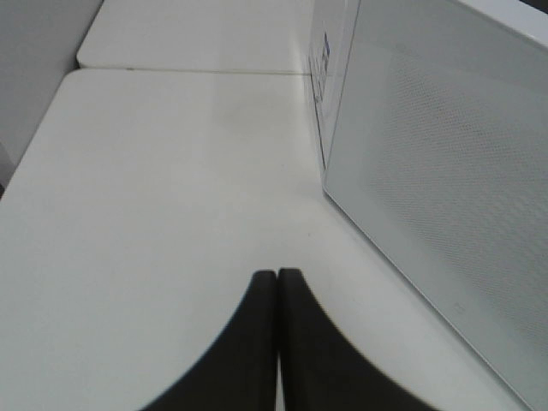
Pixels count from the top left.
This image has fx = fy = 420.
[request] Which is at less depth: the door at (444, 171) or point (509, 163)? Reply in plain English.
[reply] Point (509, 163) is nearer.
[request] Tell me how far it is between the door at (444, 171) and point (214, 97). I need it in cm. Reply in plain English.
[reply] approx 35.3cm
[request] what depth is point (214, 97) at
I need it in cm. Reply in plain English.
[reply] Depth: 56.9cm.
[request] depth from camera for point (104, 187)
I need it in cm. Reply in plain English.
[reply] Roughly 45.8cm from the viewpoint.
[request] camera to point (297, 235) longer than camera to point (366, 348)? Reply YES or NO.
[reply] YES
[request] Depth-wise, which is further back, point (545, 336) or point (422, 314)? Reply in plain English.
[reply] Point (422, 314), I'd say.
